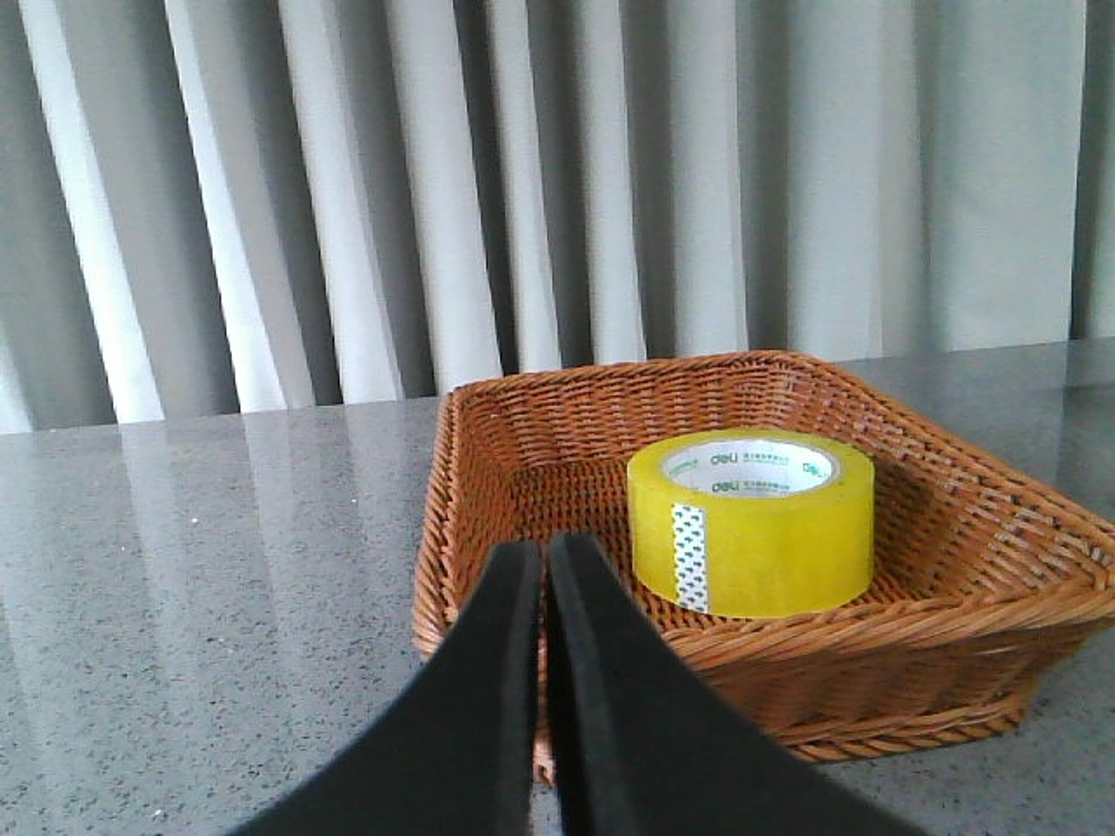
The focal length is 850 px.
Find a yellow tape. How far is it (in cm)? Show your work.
Location: (750, 518)
Endpoints: (631, 522), (871, 522)
Size in the image = 871 − 631 = 240 px
True size ≈ 10.2 cm
Distance from the camera = focal length × true size ÷ size in the image = 850 × 10.2 ÷ 240 = 36.1 cm
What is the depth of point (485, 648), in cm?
8.4
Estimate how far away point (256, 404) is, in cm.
78.6
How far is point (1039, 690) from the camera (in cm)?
31.4
